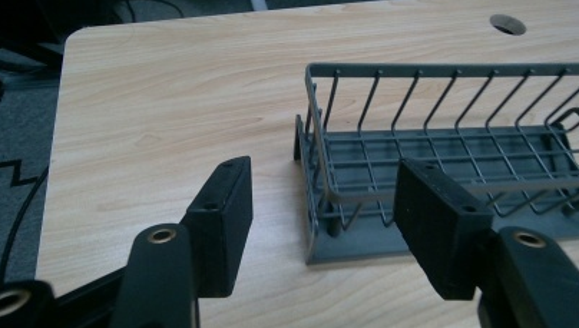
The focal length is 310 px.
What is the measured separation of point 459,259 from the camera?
71 mm

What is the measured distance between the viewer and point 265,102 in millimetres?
313

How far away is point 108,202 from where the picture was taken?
0.790ft

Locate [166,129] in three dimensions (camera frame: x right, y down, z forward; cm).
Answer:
(-11.2, -3.1, 28.5)

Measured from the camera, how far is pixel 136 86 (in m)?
0.312

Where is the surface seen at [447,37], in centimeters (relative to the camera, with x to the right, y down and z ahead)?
(20.5, -16.3, 39.7)

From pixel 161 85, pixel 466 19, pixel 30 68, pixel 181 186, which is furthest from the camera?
pixel 30 68

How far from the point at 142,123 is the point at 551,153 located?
0.367m

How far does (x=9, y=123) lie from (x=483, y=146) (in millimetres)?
1392

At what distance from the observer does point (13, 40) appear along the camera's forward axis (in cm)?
104.1

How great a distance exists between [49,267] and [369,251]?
22.0cm

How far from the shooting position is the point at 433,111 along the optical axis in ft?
0.932

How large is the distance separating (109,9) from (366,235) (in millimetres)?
1541

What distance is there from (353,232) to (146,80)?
0.251 m

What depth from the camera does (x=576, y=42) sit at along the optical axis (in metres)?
0.413

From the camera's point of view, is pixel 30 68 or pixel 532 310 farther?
pixel 30 68

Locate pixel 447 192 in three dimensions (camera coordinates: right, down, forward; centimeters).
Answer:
(4.0, 0.7, 7.7)

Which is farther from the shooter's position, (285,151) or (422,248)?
(285,151)

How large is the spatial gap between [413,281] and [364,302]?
4.1 centimetres

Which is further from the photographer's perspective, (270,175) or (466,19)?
(466,19)

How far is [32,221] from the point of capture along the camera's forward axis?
2.969ft

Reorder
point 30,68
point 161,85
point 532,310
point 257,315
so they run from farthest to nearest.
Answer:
1. point 30,68
2. point 161,85
3. point 257,315
4. point 532,310

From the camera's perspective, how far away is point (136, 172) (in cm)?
25.7
